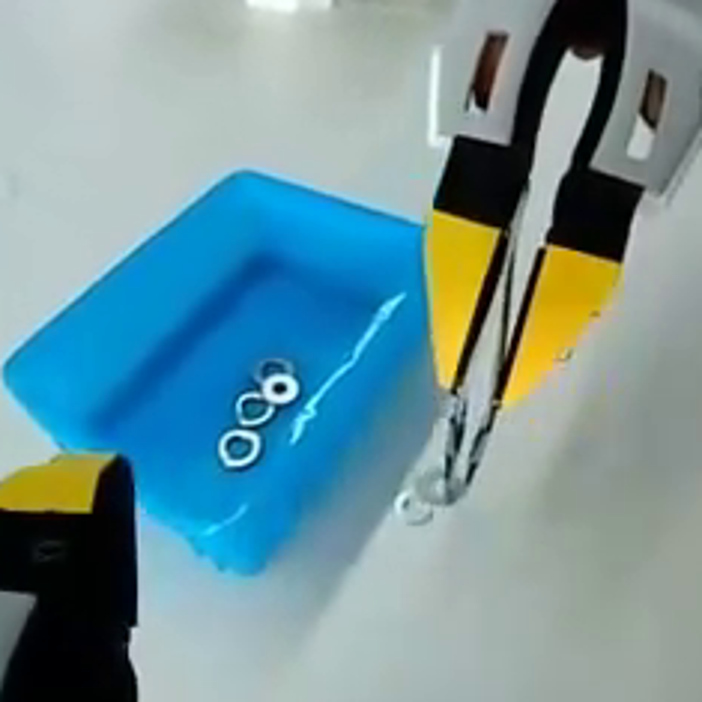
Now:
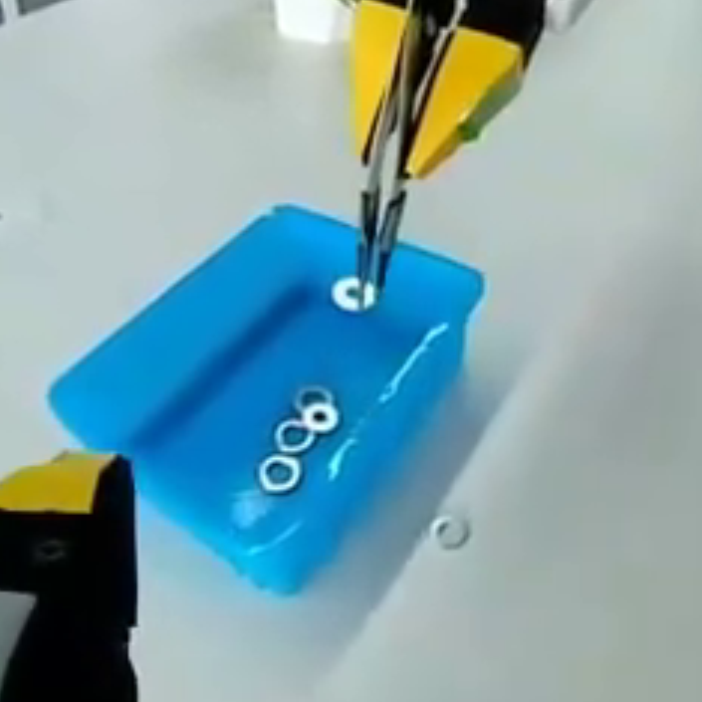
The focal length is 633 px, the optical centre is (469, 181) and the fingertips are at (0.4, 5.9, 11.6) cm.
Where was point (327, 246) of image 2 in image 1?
[283, 211]
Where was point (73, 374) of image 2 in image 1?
[27, 350]
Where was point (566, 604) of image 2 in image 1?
[541, 585]
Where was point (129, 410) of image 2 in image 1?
[87, 386]
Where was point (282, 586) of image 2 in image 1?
[244, 567]
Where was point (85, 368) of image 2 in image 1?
[39, 343]
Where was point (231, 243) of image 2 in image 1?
[186, 211]
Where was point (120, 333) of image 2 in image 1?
[75, 306]
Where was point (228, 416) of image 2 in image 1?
[185, 390]
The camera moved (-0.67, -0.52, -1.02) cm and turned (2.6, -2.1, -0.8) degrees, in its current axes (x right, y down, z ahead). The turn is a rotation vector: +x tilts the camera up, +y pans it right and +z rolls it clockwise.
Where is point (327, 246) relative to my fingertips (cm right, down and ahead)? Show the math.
Match in image 1: (283, 211)
Lens distortion: too large to triangulate
Depth by eye ≈ 32.1 cm
Right of the camera ≈ -7.4 cm
Down from the camera ≈ 3.4 cm
Offset = (right, down, depth) − fingertips = (-7.4, 3.4, 32.1) − (0.4, 5.9, 11.6) = (-7.8, -2.5, 20.5) cm
If I closed now, would that point be between the fingertips? no
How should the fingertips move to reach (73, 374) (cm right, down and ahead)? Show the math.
Match in image 1: (27, 350)
Lens distortion: too large to triangulate
Depth by eye ≈ 21.1 cm
Right of the camera ≈ -16.1 cm
Down from the camera ≈ 7.8 cm
Offset = (right, down, depth) − fingertips = (-16.1, 7.8, 21.1) − (0.4, 5.9, 11.6) = (-16.5, 1.9, 9.5) cm
If I closed now, would that point be between the fingertips? no
